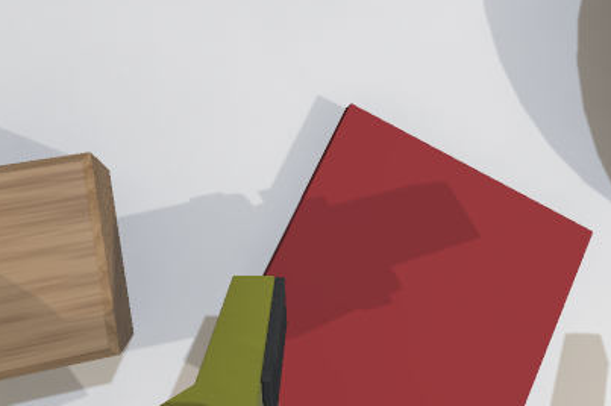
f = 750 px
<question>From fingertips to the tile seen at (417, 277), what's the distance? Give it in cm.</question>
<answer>about 3 cm</answer>
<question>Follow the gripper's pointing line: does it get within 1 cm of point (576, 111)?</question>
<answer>no</answer>
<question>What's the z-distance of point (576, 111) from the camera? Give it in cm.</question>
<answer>about 17 cm</answer>
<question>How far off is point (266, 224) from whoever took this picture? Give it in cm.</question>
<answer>about 16 cm</answer>
